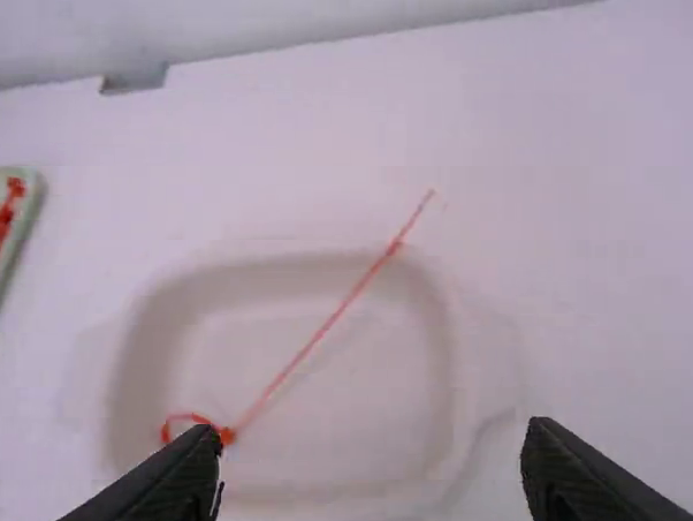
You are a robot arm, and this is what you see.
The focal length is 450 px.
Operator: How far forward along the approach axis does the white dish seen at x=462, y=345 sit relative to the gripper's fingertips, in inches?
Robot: ~4.8 inches
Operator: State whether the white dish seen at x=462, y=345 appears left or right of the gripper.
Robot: right
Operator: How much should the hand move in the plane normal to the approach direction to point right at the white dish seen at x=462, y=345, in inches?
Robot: 1.8 inches right; 2.2 inches down
